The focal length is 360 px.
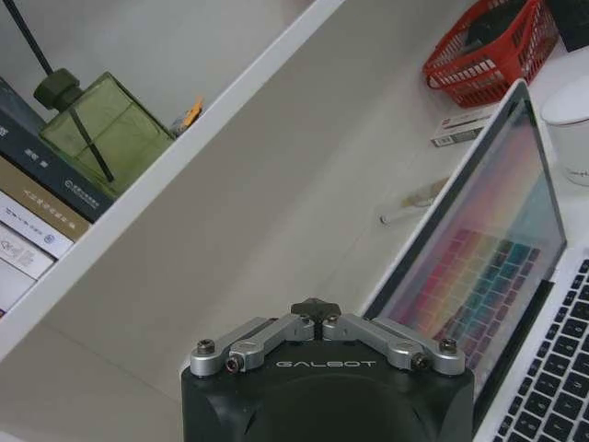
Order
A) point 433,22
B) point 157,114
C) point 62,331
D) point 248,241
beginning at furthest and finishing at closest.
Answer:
point 433,22, point 248,241, point 157,114, point 62,331

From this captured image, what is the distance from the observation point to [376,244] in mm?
619

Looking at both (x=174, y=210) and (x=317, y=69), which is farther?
(x=317, y=69)

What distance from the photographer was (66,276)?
25.1 cm

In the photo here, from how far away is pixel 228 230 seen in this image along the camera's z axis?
0.551 metres

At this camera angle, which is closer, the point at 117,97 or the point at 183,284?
the point at 117,97

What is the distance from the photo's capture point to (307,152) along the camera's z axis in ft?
2.023

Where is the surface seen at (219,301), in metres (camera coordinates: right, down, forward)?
(-0.110, 0.114, 0.549)

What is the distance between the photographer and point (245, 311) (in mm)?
570

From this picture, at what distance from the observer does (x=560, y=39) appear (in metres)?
0.657

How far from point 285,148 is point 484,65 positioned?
1.197 feet

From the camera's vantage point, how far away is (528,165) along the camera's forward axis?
294 mm

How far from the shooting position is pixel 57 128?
0.336 meters

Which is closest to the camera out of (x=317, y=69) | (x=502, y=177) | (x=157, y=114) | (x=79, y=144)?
(x=502, y=177)

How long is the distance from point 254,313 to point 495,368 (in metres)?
0.348

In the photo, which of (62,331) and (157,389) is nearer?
(62,331)

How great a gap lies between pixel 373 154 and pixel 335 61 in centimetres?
17.9

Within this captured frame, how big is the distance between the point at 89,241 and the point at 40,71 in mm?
306

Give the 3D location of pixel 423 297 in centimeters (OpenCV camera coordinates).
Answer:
(8.7, 4.8, 24.2)

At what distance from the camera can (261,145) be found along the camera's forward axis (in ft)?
1.886

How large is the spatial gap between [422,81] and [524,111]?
0.518 m

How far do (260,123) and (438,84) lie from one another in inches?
14.23

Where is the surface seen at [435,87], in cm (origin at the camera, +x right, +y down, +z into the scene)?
(27.6, -26.6, 69.8)
